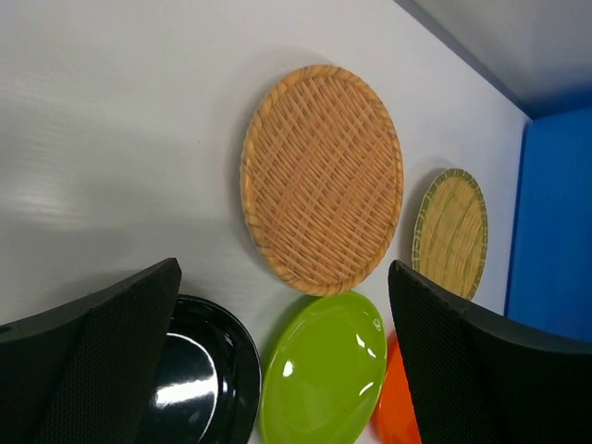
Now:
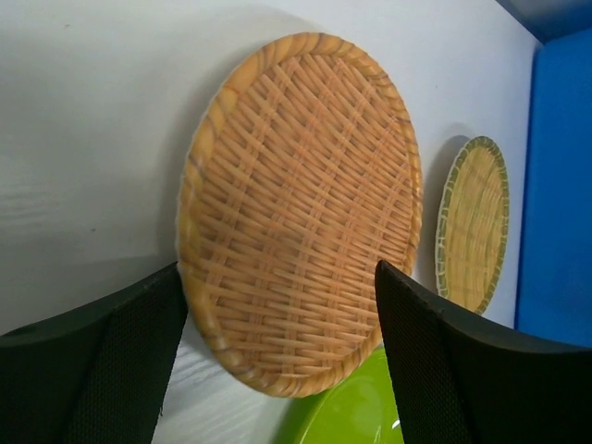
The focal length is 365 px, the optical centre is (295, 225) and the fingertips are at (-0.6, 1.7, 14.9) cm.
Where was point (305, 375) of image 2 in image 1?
[300, 277]
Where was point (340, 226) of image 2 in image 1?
[340, 195]
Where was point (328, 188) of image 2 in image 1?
[334, 166]
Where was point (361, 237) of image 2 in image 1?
[354, 208]
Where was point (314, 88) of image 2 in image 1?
[332, 99]
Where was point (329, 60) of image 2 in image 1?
[343, 84]
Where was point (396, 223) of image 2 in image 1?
[381, 206]
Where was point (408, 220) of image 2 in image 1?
[390, 207]
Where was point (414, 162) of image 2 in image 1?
[398, 165]
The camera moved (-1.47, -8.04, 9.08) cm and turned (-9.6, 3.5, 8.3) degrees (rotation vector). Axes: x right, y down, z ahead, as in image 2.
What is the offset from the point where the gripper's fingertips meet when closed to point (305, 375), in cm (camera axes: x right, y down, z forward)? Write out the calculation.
Match in image 1: (300, 277)
Lens distortion: small
Corrected for the turn = (300, 277) rotated by (9.6, -3.5, -8.3) degrees = (281, 216)
Disparity in y = 216 − 375 = -159 px
Pixels from centre = 216 − 225 = -9 px
Depth = (focal length × move down − pixels from centre × move ahead) ÷ disparity = (365 × (-8.04) − (-9) × 9.08) ÷ (-159) = (-2934.6 − (-81.72)) ÷ (-159) = -2852.88 ÷ (-159) = 17.9 cm
Right of the camera = (x − centre x) × depth ÷ focal length = (305 − 295) × 17.9 ÷ 365 = 0.5 cm
Down from the camera = (y − centre y) × depth ÷ focal length = (375 − 225) × 17.9 ÷ 365 = 7.4 cm
From the fingertips = (right, down, depth) − fingertips = (0.5, 7.4, 17.9) − (-0.6, 1.7, 14.9) = (1.1, 5.7, 3.0) cm
Between the fingers? no
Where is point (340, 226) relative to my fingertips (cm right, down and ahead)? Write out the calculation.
Match in image 1: (340, 195)
Lens distortion: small
Corrected for the turn = (340, 195) rotated by (9.6, -3.5, -8.3) degrees = (309, 128)
Disparity in y = 128 − 226 = -98 px
Pixels from centre = 128 − 225 = -97 px
Depth = (focal length × move down − pixels from centre × move ahead) ÷ disparity = (365 × (-8.04) − (-97) × 9.08) ÷ (-98) = (-2934.6 − (-880.76)) ÷ (-98) = -2053.84 ÷ (-98) = 21.0 cm
Right of the camera = (x − centre x) × depth ÷ focal length = (340 − 295) × 21.0 ÷ 365 = 2.6 cm
Down from the camera = (y − centre y) × depth ÷ focal length = (226 − 225) × 21.0 ÷ 365 = 0.1 cm
From the fingertips = (right, down, depth) − fingertips = (2.6, 0.1, 21.0) − (-0.6, 1.7, 14.9) = (3.2, -1.6, 6.1) cm
Between the fingers? no
